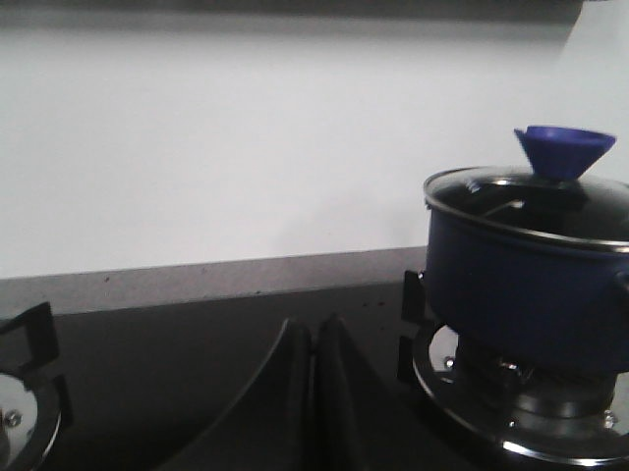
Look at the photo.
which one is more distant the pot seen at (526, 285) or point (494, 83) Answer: Point (494, 83)
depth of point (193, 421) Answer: Roughly 33.2 centimeters
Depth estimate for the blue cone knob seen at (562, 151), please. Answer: Roughly 29.6 centimeters
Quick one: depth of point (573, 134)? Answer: Roughly 33.4 centimeters
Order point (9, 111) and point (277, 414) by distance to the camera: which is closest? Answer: Point (277, 414)
